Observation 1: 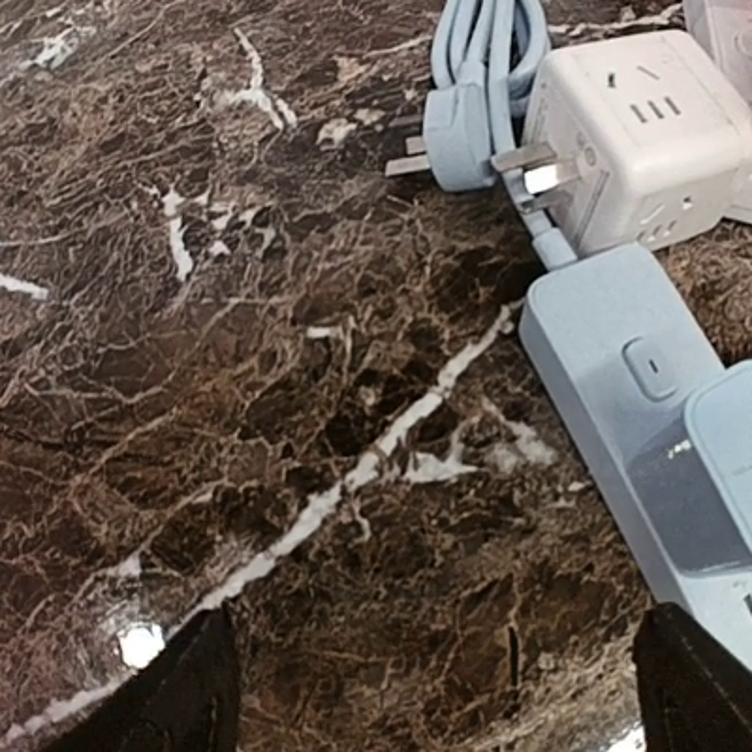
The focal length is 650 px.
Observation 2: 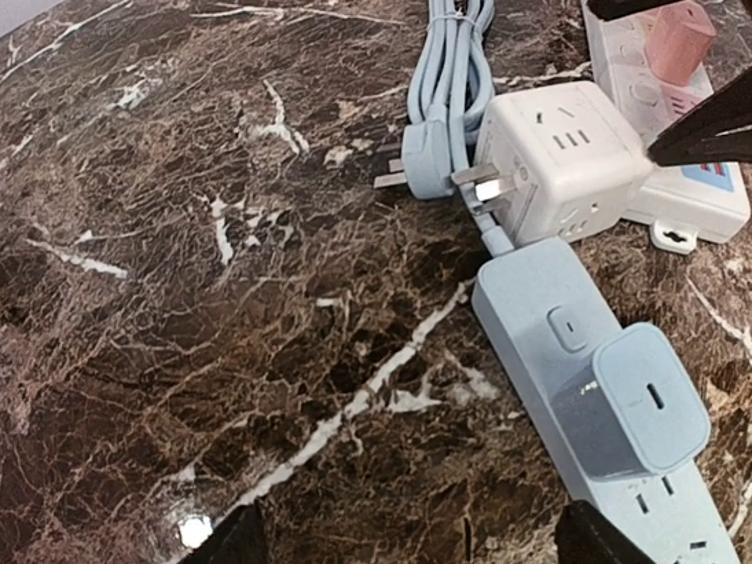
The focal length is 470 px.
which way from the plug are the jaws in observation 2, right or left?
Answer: left
